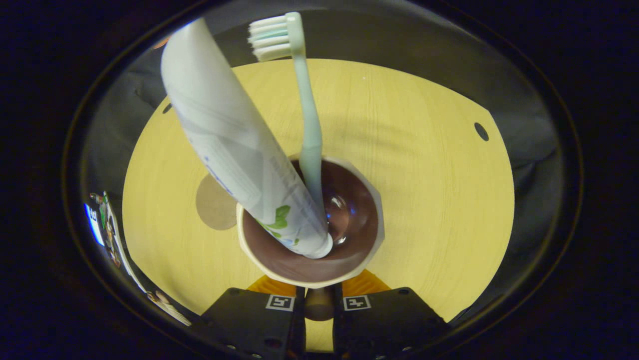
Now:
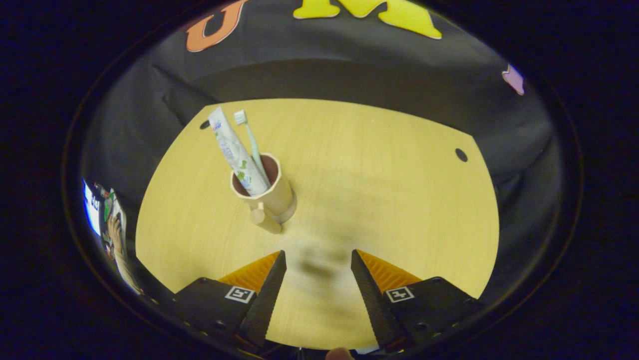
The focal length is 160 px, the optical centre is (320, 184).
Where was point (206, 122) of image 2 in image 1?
[169, 105]
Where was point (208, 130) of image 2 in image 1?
[171, 112]
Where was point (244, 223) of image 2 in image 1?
[193, 227]
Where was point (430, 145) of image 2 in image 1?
[444, 114]
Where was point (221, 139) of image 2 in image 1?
moved
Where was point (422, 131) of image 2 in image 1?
[432, 96]
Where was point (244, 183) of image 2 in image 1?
moved
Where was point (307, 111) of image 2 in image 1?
[275, 72]
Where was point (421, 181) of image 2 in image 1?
[435, 164]
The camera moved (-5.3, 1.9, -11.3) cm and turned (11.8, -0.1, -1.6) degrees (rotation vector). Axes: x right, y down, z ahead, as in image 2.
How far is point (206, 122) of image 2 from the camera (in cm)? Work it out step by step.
In image 1: (169, 105)
Lens distortion: too large to triangulate
Depth by eye ~ 42.0 cm
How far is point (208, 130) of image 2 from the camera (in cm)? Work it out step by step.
In image 1: (171, 112)
Lens distortion: too large to triangulate
Depth by eye ~ 39.7 cm
